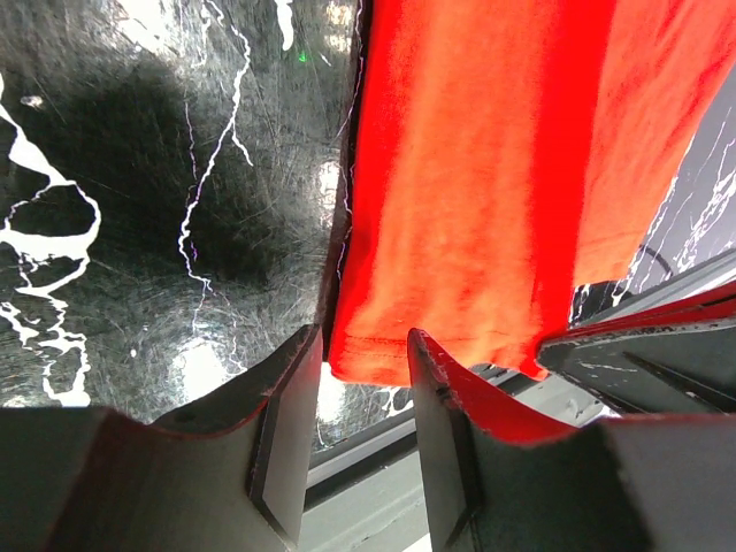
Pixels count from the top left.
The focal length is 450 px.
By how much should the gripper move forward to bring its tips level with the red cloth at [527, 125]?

7.2 centimeters

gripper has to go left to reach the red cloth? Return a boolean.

false

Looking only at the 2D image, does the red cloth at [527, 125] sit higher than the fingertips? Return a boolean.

true

